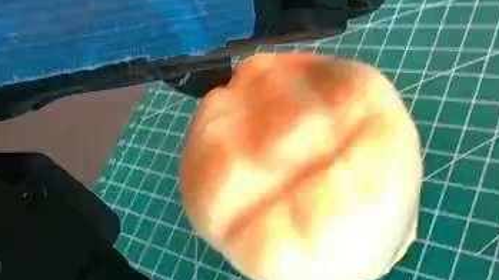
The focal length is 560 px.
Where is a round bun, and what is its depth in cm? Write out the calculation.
Location: (302, 160)
Opposite edges: (180, 162), (419, 184)
Span in pixels = √((419 - 180)² + (184 - 162)²) = 240 px
Real span ≈ 6.8 cm
Distance from the camera = focal length × real span / span in pixels = 560 × 6.8 / 240 = 15.9 cm
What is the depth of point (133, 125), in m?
0.27
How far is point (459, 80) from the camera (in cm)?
18.4
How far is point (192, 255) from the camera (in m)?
0.21
